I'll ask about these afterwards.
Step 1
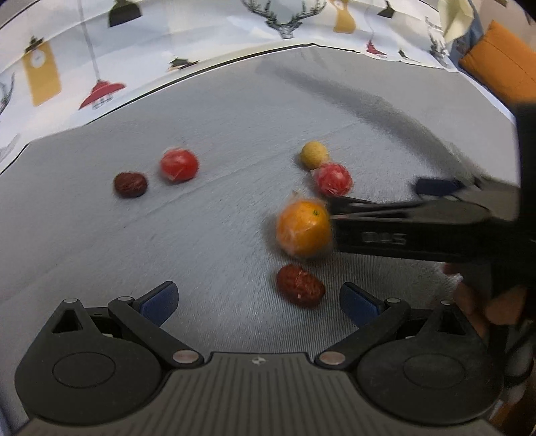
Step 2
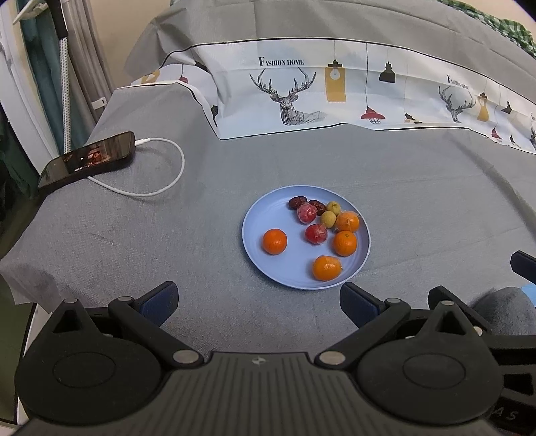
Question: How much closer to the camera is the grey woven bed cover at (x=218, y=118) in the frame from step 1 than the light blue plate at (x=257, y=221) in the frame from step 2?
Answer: 0.147 metres

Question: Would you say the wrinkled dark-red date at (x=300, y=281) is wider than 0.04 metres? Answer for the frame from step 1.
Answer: no

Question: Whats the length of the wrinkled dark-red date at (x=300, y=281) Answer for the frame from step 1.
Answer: 0.033 metres

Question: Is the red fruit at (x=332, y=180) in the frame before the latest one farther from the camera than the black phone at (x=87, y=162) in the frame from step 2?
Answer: no

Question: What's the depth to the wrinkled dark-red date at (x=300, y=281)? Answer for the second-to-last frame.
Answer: 0.150 metres

